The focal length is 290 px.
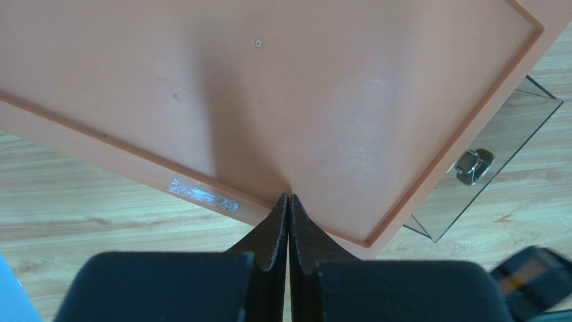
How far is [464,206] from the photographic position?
0.355 m

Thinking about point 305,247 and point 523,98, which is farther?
point 523,98

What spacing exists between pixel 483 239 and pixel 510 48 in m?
0.336

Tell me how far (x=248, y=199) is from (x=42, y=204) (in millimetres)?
276

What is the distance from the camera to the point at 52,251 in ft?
1.044

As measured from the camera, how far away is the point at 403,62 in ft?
0.417

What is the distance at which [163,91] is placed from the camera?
4.77 inches

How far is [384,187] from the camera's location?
0.154m

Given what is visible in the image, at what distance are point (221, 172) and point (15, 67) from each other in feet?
0.292

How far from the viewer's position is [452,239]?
14.78 inches

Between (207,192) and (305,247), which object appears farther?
(207,192)

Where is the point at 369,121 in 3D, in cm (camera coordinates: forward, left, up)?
(13.8, -3.8, 2.0)

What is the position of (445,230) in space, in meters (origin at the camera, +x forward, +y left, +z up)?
(0.368, -0.198, -0.086)

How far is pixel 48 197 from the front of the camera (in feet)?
0.951

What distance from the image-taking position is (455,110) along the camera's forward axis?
139 millimetres

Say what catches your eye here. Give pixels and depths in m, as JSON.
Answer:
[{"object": "orange box", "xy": [269, 87], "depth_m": 0.126}]

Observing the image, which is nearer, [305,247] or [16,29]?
[305,247]
